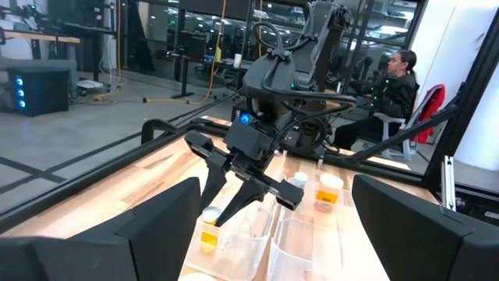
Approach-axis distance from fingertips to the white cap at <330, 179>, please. About 35.1cm along the axis.
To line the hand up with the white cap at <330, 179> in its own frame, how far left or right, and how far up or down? It's 14.4cm to the right and 18.5cm down.
